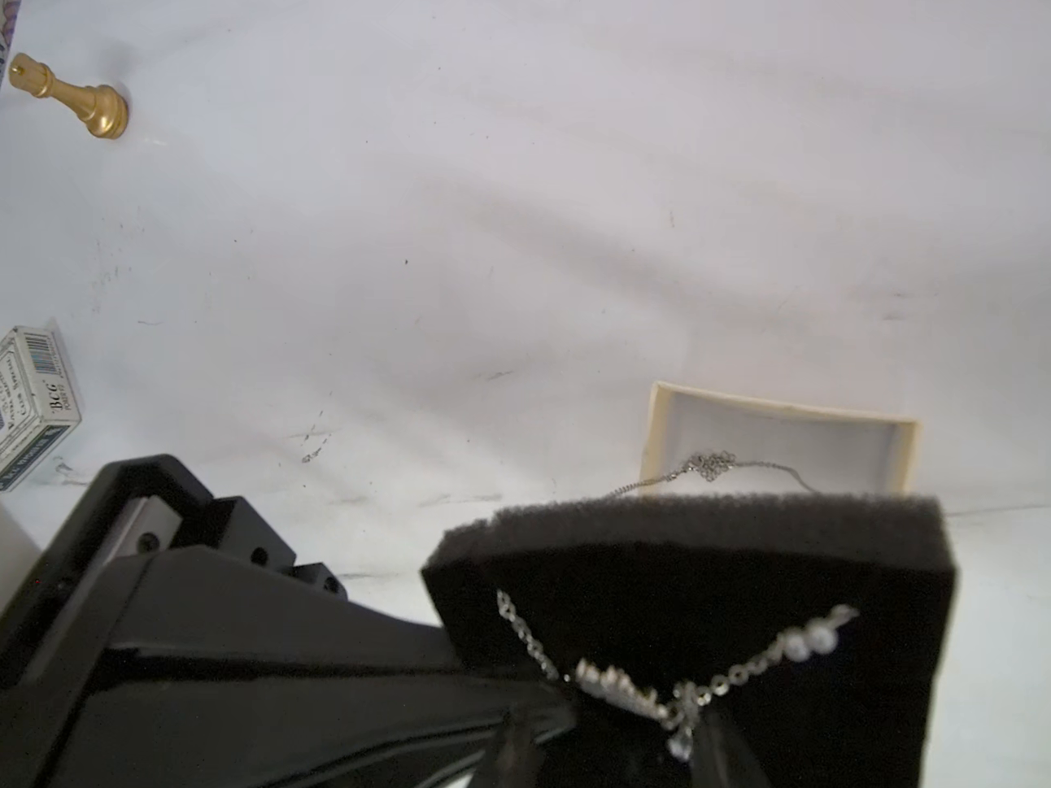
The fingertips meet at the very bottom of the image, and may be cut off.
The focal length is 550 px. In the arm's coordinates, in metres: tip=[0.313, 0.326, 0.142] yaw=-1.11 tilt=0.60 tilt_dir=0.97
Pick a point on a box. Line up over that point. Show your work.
Box: pixel (32, 416)
Spot straight below the gripper: (617, 739)
Gap right in the picture ≈ -0.408 m
Gap up in the picture ≈ 0.074 m
Picture right, in the arm's axes = (cos(yaw), sin(yaw)) = (cos(-1.11), sin(-1.11)) = (0.445, -0.896)
Picture up, in the arm's axes = (-sin(yaw), cos(yaw)) = (0.896, 0.445)
Move = gap right * picture right + gap up * picture up = -0.408 * (0.445, -0.896) + 0.074 * (0.896, 0.445) = (-0.115, 0.398) m
New position = tip + move = (0.313, 0.326) + (-0.115, 0.398) = (0.198, 0.724) m
Distance to move = sqrt((-0.115)^2 + 0.398^2) = 0.414 m
Lined up to begin with (within 0.02 m)? 0.414 >= 0.02, so no
